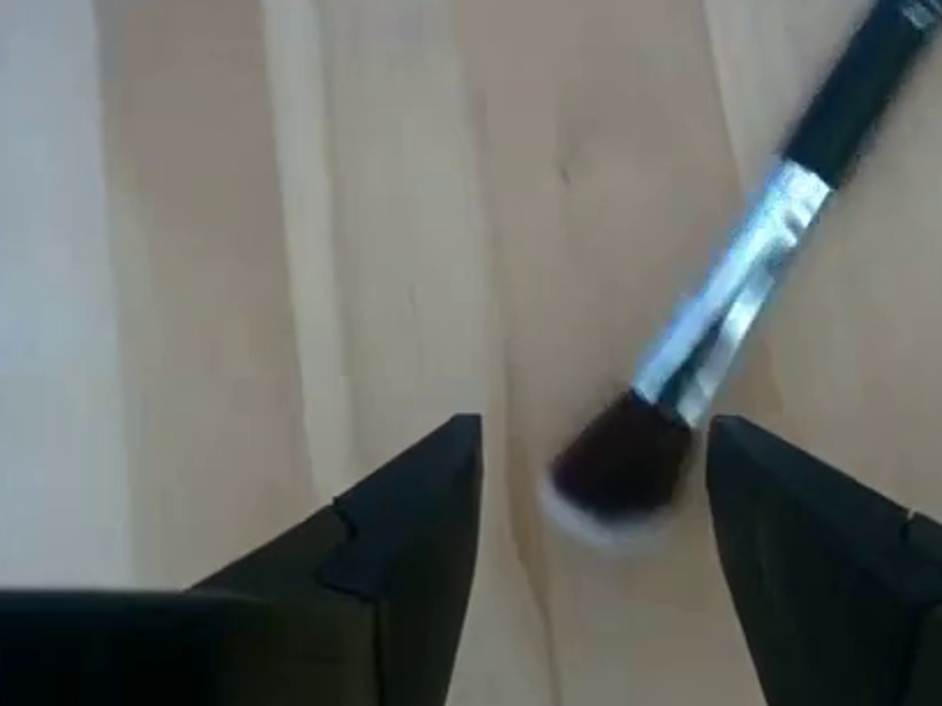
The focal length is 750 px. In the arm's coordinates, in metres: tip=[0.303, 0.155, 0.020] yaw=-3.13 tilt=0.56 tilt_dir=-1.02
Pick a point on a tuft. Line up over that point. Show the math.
Tuft: at (610, 469)
Where the gripper would land: (633, 442)
Error right in the image ≈ -0.004 m
Error up in the image ≈ -0.005 m
Image right, in the arm's axes = (cos(yaw), sin(yaw)) = (cos(-3.13), sin(-3.13)) = (-1.000, -0.012)
Image up, in the arm's axes = (-sin(yaw), cos(yaw)) = (0.012, -1.000)
Move = error right × image right + error up × image up = -0.004 × (-1.000, -0.012) + (-0.005) × (0.012, -1.000) = (0.004, 0.005) m
New position = tip + move = (0.303, 0.155) + (0.004, 0.005) = (0.307, 0.160) m
Length of the move = √(0.004² + 0.005²) = 0.006 m
Already lined up (within 0.02 m)? 0.006 < 0.02, so yes
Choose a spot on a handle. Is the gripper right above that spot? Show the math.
Handle: at (890, 38)
Where the gripper would land: (633, 442)
Error right in the image ≈ 0.046 m
Error up in the image ≈ 0.068 m
Image right, in the arm's axes = (cos(yaw), sin(yaw)) = (cos(-3.13), sin(-3.13)) = (-1.000, -0.012)
Image up, in the arm's axes = (-sin(yaw), cos(yaw)) = (0.012, -1.000)
Move = error right × image right + error up × image up = 0.046 × (-1.000, -0.012) + 0.068 × (0.012, -1.000) = (-0.045, -0.069) m
New position = tip + move = (0.303, 0.155) + (-0.045, -0.069) = (0.258, 0.086) m
Length of the move = √((-0.045)² + (-0.069)²) = 0.082 m
Lined up (within 0.02 m)? 0.082 ≥ 0.02, so no
